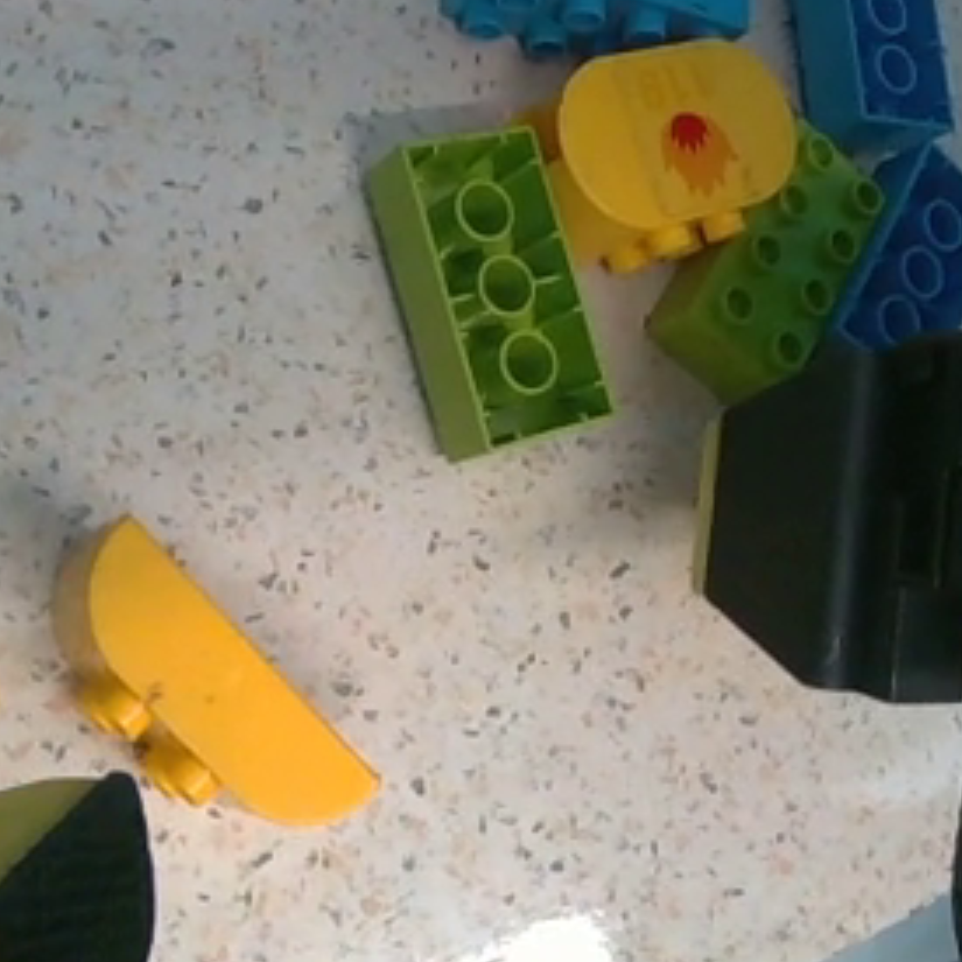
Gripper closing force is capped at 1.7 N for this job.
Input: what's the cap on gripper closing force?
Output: 1.7 N
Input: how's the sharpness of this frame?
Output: Slightly soft and blurry
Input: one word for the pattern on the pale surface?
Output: Speckled
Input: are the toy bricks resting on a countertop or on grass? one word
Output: Countertop
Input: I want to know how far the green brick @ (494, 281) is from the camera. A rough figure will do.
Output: 0.28 metres
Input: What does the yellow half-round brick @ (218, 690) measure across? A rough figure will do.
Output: 0.03 metres
